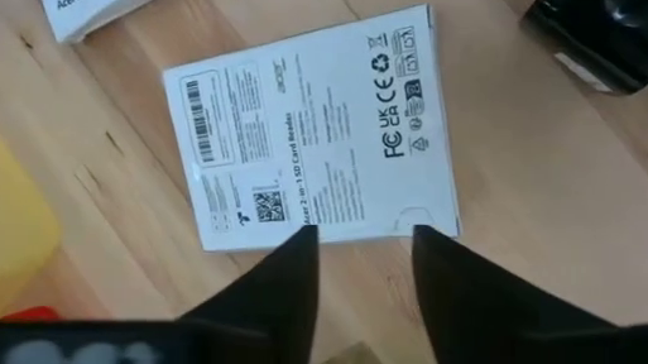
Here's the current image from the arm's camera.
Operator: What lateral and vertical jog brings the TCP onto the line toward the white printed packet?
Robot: 19 millimeters left and 17 millimeters up.
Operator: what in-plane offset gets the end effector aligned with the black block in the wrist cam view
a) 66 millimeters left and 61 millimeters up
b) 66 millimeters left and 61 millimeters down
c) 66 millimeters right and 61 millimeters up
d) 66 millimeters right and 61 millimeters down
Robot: c
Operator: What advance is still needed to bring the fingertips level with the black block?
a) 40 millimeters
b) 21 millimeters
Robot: b
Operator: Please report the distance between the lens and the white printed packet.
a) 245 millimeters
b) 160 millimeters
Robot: b
